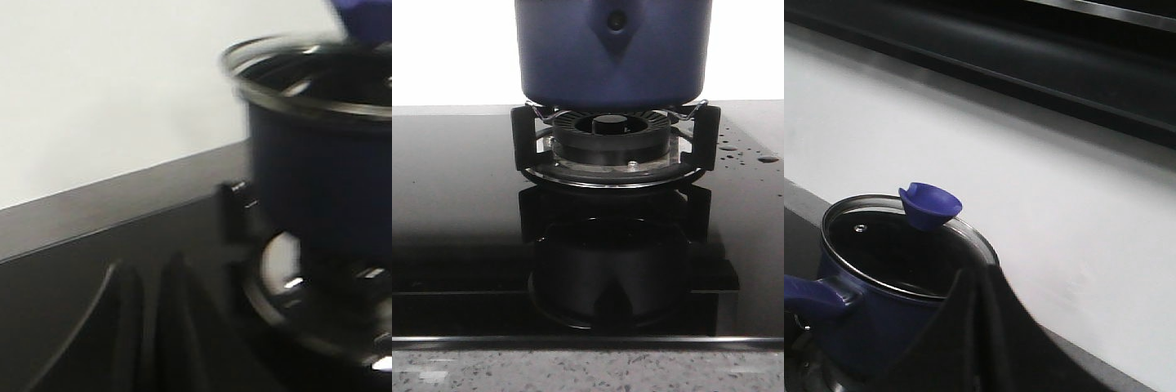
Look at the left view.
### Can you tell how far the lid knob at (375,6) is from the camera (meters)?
0.323 meters.

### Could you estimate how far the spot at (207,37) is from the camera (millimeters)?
597 millimeters.

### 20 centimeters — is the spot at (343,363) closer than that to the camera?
No.

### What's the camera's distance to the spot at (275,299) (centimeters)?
39.9 centimeters.

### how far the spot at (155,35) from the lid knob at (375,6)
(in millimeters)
282 millimeters.

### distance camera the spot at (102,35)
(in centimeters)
54.1 centimeters.

